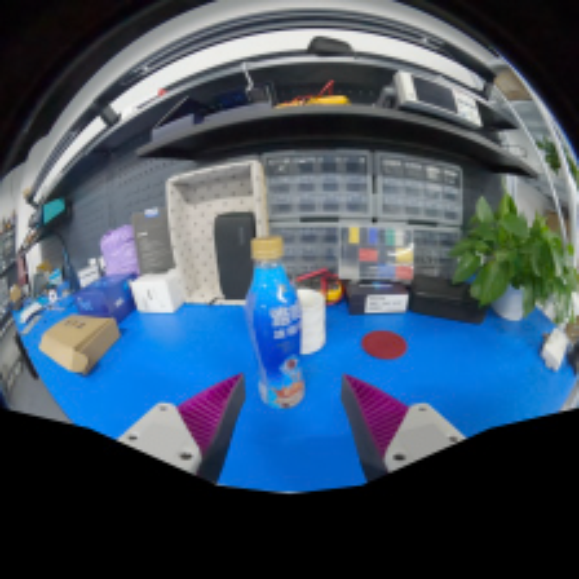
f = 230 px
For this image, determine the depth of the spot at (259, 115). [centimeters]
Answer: Somewhere near 34.3 centimeters.
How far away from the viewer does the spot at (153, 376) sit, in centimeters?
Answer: Approximately 32.9 centimeters.
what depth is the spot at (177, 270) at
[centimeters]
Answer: Roughly 60.2 centimeters.
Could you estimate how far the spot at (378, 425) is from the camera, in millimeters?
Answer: Maybe 81 millimeters.
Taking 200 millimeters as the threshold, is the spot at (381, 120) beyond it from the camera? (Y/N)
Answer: Y
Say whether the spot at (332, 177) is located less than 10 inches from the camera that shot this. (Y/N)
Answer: N
